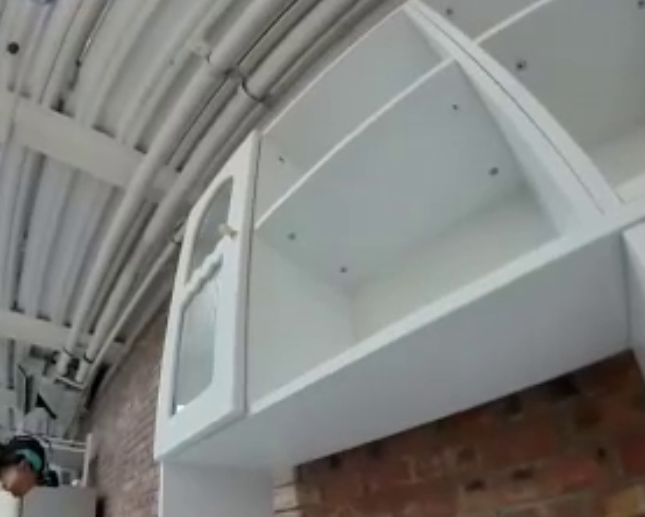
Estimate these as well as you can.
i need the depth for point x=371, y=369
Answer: 31.0 cm.
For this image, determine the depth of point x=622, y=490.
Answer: 26.8 cm.
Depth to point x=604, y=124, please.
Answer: 45.0 cm.
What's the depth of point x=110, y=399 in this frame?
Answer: 239.4 cm.
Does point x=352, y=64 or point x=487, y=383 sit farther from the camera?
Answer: Point x=352, y=64.
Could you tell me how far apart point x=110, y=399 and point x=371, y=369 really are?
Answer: 284.7 cm.
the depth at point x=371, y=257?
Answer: 65.4 cm.
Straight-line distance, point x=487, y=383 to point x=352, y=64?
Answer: 63.4 cm.
